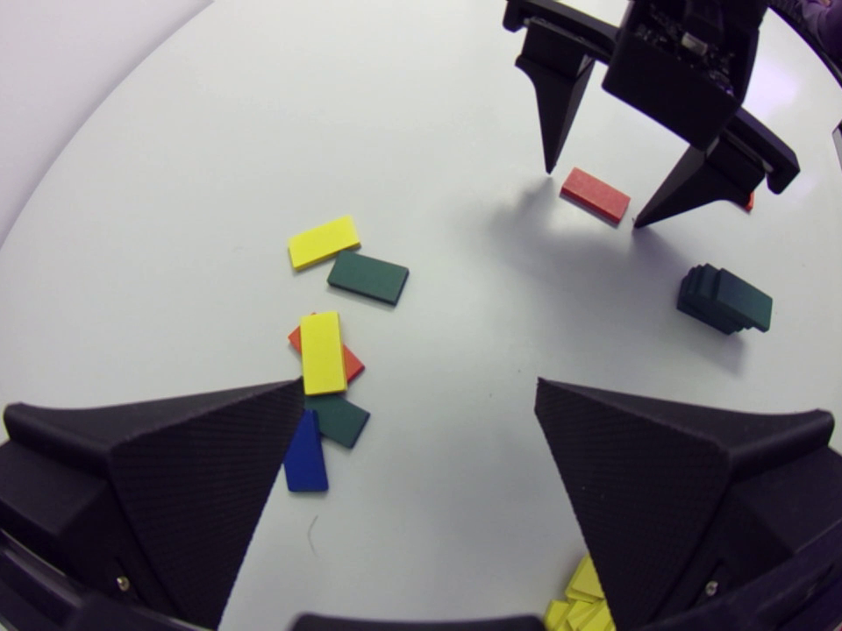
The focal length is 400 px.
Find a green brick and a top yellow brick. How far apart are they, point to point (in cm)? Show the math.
Green brick: pixel (361, 274), depth ≈ 21.8 cm
Top yellow brick: pixel (331, 237), depth ≈ 22.9 cm
Offset across the image ≈ 3.0 cm
Depth offset = 22.9 - 21.8 = 1.1 cm
Total distance = √(offset across the image² + depth offset²) = √(3.0² + 1.1²) = 3.2 cm
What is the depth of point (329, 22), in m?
0.349
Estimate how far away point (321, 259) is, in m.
0.226
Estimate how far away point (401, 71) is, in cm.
29.5
